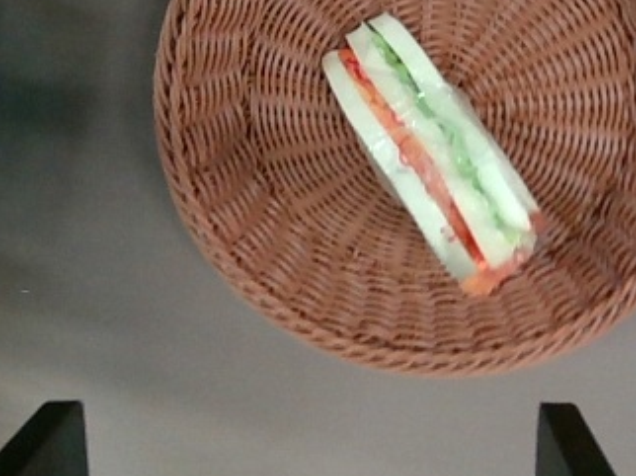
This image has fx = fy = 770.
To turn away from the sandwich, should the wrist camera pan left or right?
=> Left.
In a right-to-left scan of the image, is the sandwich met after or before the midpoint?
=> Before.
